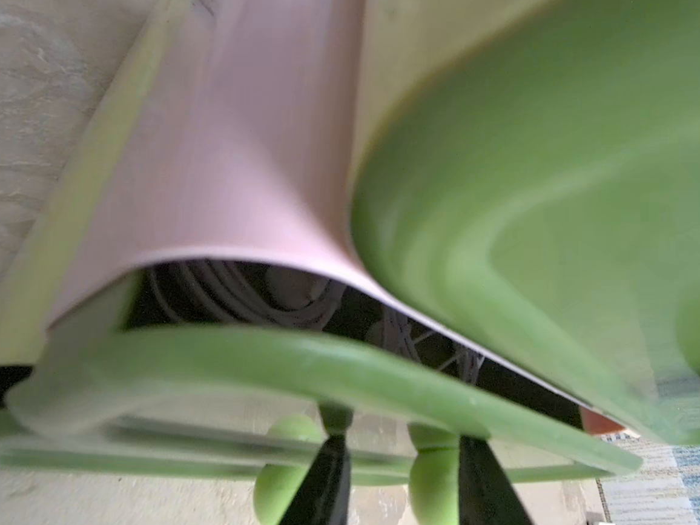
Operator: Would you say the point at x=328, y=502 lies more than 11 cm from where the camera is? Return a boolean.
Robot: false
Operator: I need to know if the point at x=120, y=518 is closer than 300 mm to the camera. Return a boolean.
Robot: true
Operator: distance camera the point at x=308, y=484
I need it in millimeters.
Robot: I'd say 82 mm.
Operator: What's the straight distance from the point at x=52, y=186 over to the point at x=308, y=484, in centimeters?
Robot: Roughly 15.8 cm in a straight line.
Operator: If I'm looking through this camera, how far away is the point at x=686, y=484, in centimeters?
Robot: 53.0 cm or so.
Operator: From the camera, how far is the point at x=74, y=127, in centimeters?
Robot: It's about 18.8 cm away.
